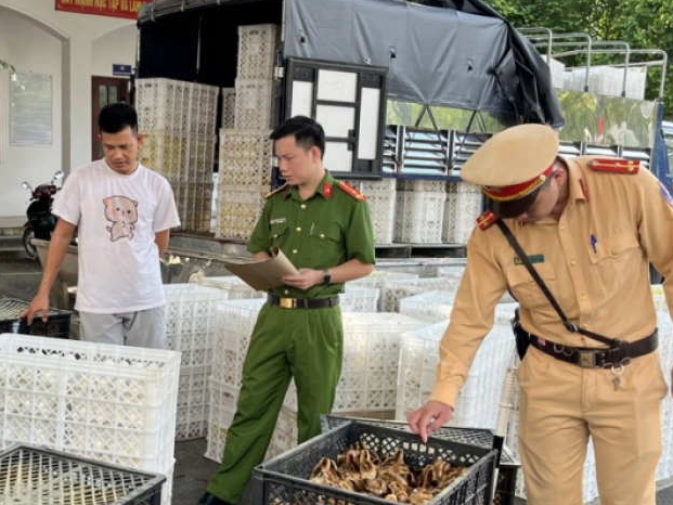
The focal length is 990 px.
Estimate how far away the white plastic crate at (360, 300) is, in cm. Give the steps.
Edge pixels: (339, 296), (379, 296)
Real size ~ 26.2 cm
Apparent size = 379 - 339 = 40 px
Distance from the camera = focal length * real size / apparent size = 990 * 26.2 / 40 = 648.5 cm
